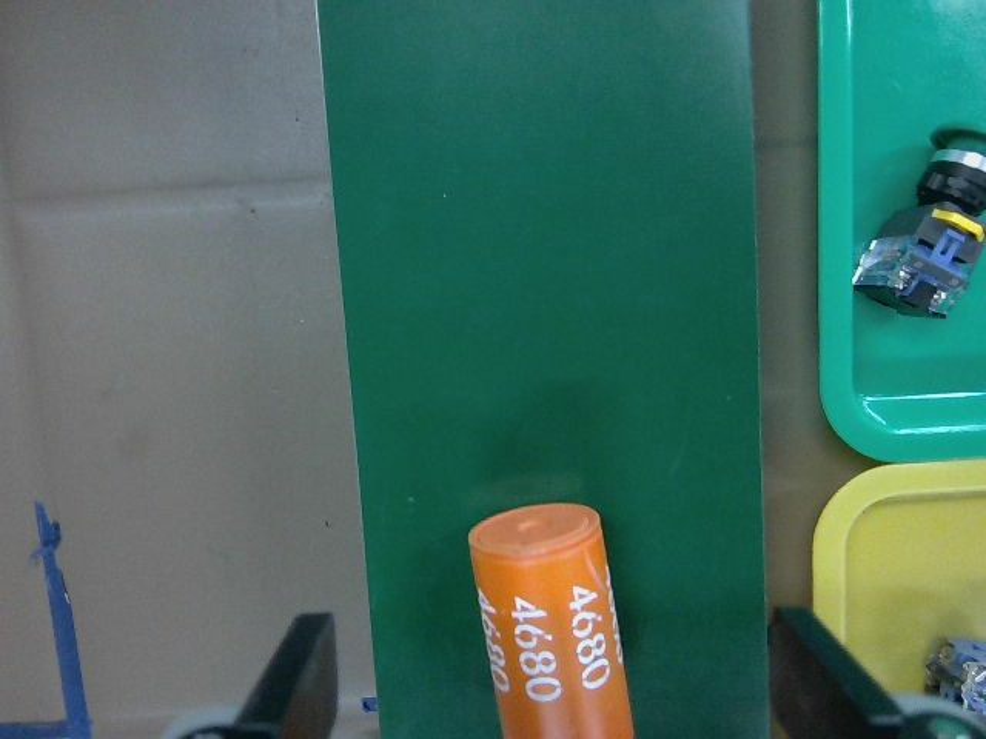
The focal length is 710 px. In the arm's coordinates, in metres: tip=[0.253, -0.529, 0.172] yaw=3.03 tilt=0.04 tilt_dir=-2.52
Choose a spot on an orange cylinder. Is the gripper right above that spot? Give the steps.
Orange cylinder: pixel (539, 555)
Where the gripper would land: (532, 555)
Gap right in the image ≈ 0.002 m
Gap up in the image ≈ 0.000 m
Image right, in the arm's axes = (cos(yaw), sin(yaw)) = (cos(3.03), sin(3.03)) = (-0.994, 0.111)
Image up, in the arm's axes = (-sin(yaw), cos(yaw)) = (-0.111, -0.994)
Move = gap right × image right + gap up × image up = 0.002 × (-0.994, 0.111) + 0.000 × (-0.111, -0.994) = (-0.002, 0.000) m
New position = tip + move = (0.253, -0.529) + (-0.002, 0.000) = (0.251, -0.529) m
Distance to move = √((-0.002)² + 0.000²) = 0.002 m
Lined up (within 0.02 m)? 0.002 < 0.02, so yes
